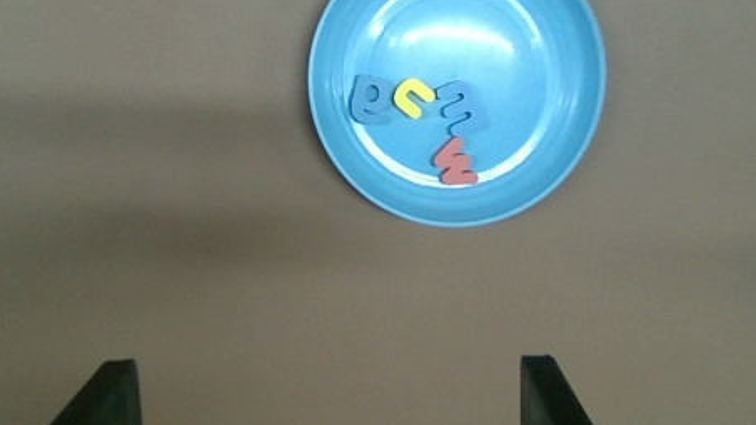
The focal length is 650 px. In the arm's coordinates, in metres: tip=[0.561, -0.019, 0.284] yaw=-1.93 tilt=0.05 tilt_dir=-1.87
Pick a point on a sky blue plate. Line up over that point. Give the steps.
Sky blue plate: at (468, 15)
Spot straight below the gripper: (332, 170)
Error right in the picture ≈ 0.094 m
Error up in the picture ≈ 0.106 m
Picture right, in the arm's axes = (cos(yaw), sin(yaw)) = (cos(-1.93), sin(-1.93)) = (-0.352, -0.936)
Picture up, in the arm's axes = (-sin(yaw), cos(yaw)) = (0.936, -0.352)
Move = error right * picture right + error up * picture up = 0.094 * (-0.352, -0.936) + 0.106 * (0.936, -0.352) = (0.066, -0.125) m
Target = tip + move = (0.561, -0.019) + (0.066, -0.125) = (0.627, -0.144) m
Distance to move = sqrt(0.066^2 + (-0.125)^2) = 0.141 m
Lined up already (within 0.02 m)? 0.141 >= 0.02, so no
